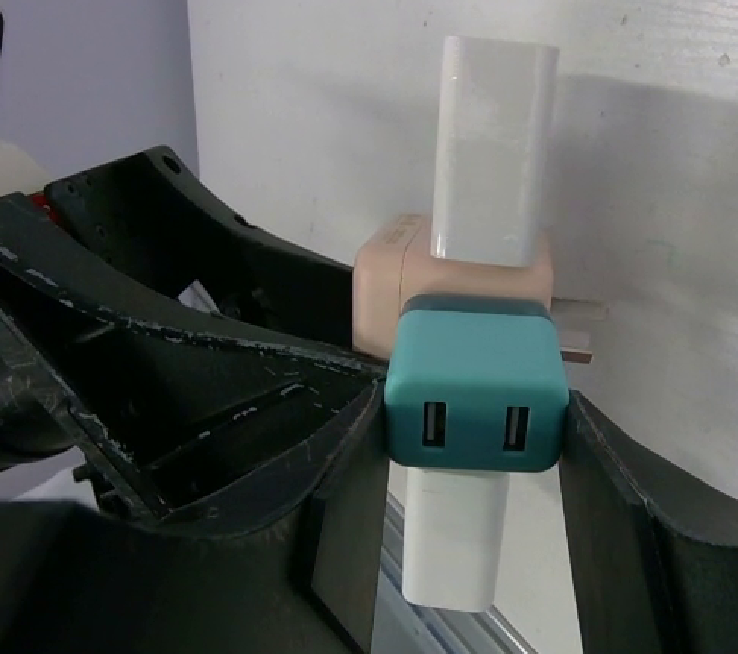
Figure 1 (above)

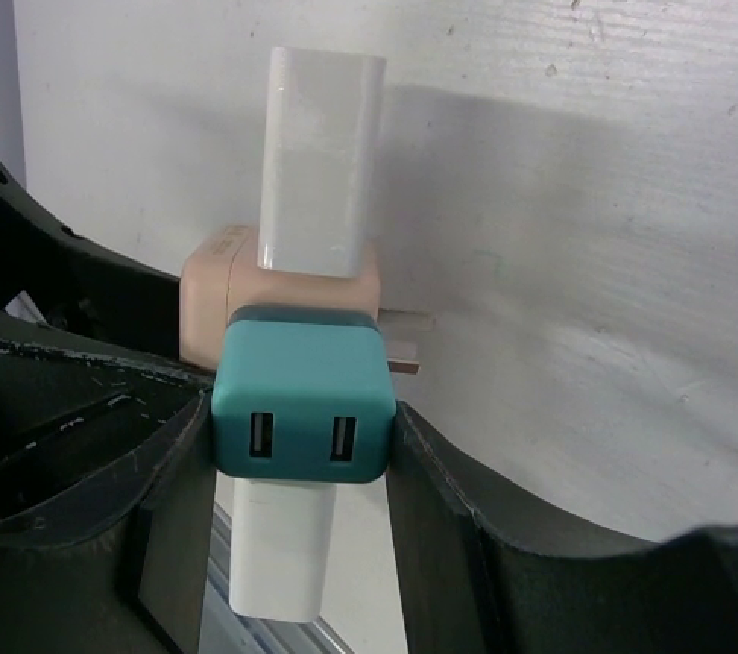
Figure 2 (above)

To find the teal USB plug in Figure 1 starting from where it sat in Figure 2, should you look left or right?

right

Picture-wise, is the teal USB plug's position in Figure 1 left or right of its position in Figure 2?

right

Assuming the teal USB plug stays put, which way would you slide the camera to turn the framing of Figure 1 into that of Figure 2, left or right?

right

